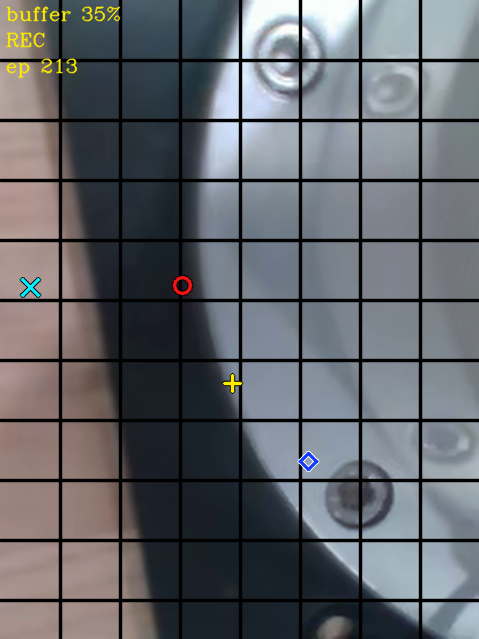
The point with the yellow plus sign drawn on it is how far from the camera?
Approximately 16.7 centimeters
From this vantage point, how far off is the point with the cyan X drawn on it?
Approximately 18.5 centimeters
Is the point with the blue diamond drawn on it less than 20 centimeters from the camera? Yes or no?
Yes
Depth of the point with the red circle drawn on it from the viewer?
Approximately 16.7 centimeters
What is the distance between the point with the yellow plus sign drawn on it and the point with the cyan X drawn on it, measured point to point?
Approximately 3.5 centimeters
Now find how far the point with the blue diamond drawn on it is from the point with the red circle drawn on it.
Approximately 2.6 centimeters
